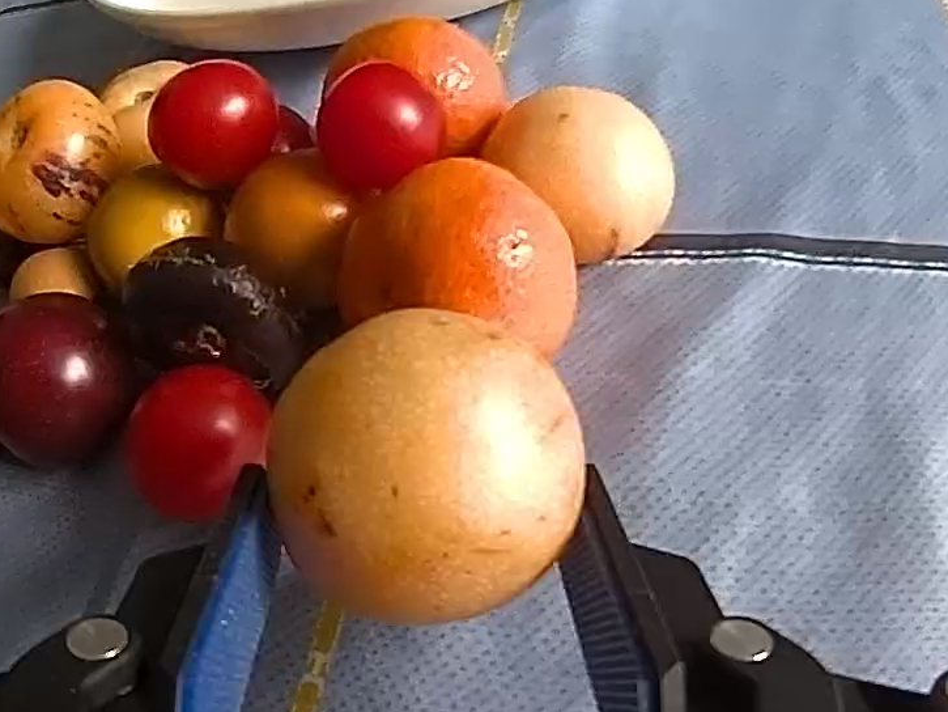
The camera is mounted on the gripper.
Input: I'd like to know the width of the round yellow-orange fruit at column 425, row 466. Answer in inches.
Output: 1.7 in
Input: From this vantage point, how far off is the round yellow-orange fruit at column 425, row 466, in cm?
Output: 9.5 cm
